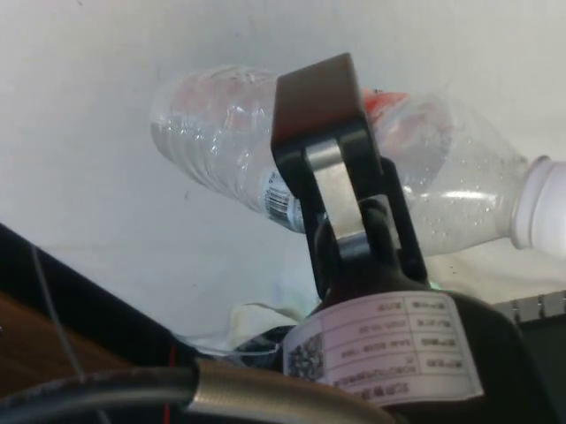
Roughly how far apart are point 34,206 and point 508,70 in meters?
0.52

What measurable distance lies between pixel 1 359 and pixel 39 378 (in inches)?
4.18

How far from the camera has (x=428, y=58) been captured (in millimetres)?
469

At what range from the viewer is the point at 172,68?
1.543ft

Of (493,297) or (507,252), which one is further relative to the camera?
(493,297)

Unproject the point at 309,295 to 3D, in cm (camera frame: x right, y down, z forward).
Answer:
(3.8, 11.0, 79.5)

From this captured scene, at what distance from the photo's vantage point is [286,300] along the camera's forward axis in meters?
0.81

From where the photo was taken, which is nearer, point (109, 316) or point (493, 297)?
point (493, 297)

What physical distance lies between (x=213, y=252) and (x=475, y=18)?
1.377ft

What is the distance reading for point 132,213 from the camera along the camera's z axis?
63.5cm

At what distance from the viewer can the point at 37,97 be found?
0.49 m

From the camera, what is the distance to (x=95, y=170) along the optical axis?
0.57 m

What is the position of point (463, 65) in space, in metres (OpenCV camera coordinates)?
(0.158, -0.137, 0.477)

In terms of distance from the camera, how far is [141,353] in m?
1.14

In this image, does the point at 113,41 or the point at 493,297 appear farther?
the point at 493,297

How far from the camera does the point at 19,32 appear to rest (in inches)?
17.17

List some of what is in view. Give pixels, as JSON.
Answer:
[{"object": "clear crinkled plastic bottle", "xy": [230, 149]}]

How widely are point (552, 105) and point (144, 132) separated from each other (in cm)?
39.3
